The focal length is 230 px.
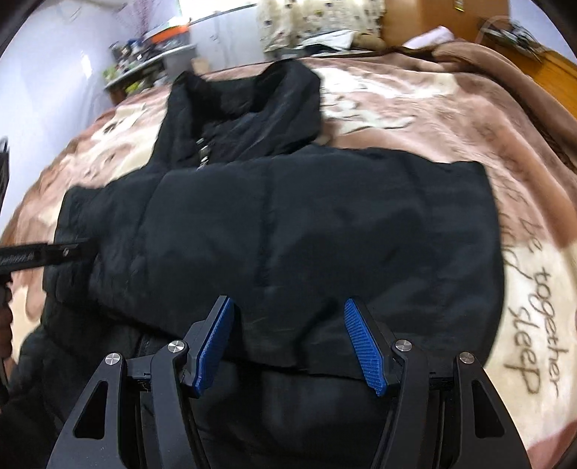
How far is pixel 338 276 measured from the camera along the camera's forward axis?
11.3cm

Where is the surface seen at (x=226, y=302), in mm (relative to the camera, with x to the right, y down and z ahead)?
(-30, 32, 103)

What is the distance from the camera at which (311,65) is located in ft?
2.192

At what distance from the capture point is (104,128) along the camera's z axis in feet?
2.099

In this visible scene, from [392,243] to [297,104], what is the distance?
0.662 ft

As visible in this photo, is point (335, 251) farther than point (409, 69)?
No

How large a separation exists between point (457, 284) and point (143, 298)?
0.184 meters

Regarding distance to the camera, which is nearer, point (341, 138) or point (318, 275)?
point (318, 275)

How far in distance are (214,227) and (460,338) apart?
151mm

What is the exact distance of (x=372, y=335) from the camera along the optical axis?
0.257 ft

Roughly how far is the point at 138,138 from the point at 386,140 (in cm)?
56.6

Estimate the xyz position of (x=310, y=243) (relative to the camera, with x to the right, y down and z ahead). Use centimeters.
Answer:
(1.1, 0.4, 11.7)

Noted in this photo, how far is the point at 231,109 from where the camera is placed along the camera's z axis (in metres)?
0.372

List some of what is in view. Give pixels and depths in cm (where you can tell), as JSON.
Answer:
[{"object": "black padded jacket", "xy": [289, 224]}, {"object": "cluttered shelf", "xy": [147, 63]}, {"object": "patterned curtain", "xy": [319, 15]}, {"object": "wooden headboard", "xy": [561, 74]}, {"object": "bed", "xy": [419, 116], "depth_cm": 33.8}]

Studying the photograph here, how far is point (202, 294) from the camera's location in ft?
0.376

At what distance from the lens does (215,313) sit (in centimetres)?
9.2

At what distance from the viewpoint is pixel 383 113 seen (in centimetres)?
35.5

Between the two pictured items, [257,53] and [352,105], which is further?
[257,53]
